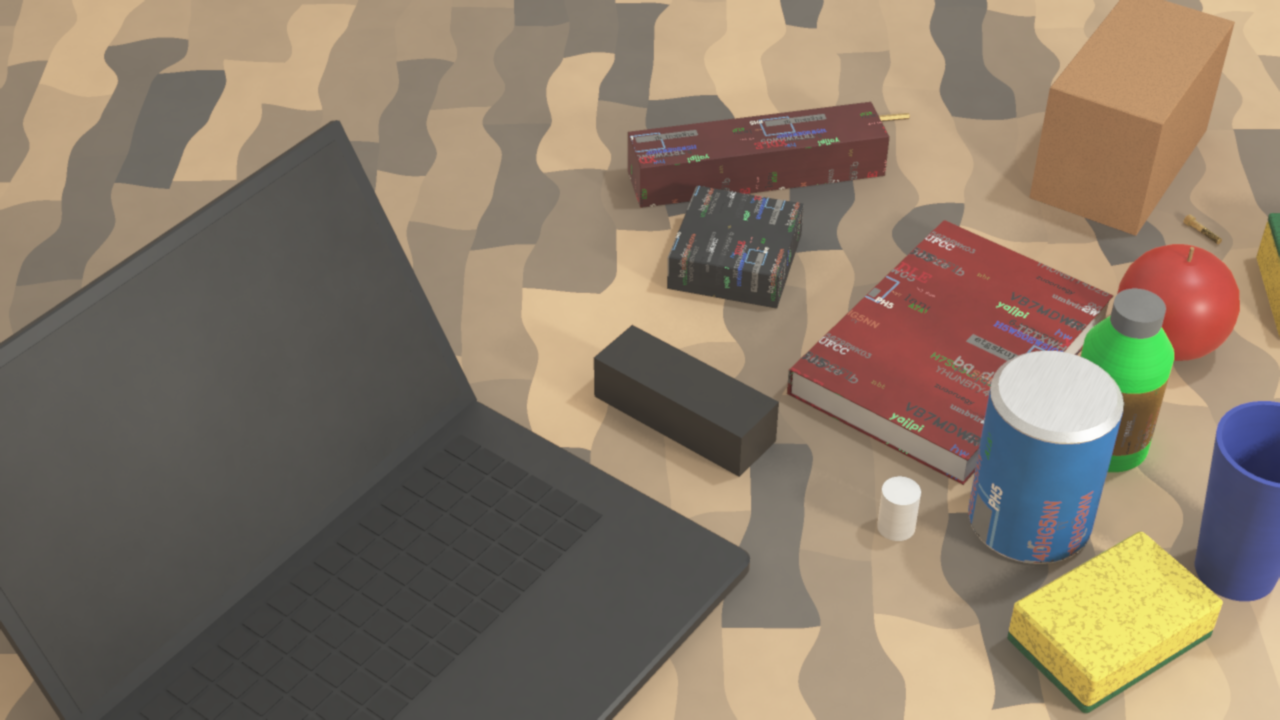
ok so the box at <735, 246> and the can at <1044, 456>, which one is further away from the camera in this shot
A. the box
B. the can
A
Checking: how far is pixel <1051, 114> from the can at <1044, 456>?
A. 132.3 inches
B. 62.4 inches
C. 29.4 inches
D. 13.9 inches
D
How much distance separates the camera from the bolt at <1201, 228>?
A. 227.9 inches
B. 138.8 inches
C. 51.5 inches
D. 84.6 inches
C
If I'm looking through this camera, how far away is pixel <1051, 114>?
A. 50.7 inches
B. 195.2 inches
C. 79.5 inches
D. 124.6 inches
A
